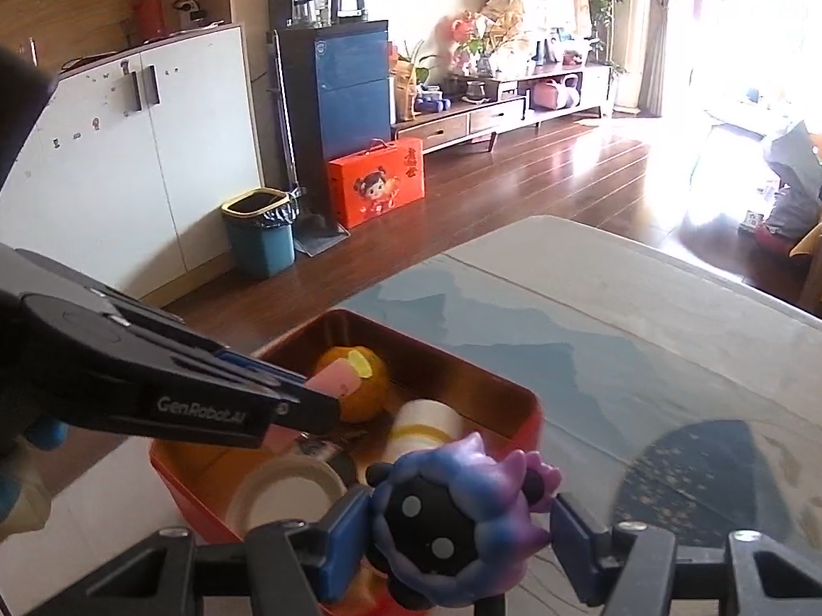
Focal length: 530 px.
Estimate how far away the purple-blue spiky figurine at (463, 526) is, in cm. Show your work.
True size ≈ 4.6 cm
Endpoints: (371, 497), (537, 551)
Apparent size = √((537 − 371)² + (551 − 497)²) = 175 px
Distance from the camera = focal length × true size / apparent size = 530 × 4.6 / 175 = 13.9 cm
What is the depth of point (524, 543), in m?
0.13
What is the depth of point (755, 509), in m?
0.33
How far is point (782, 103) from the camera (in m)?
3.29
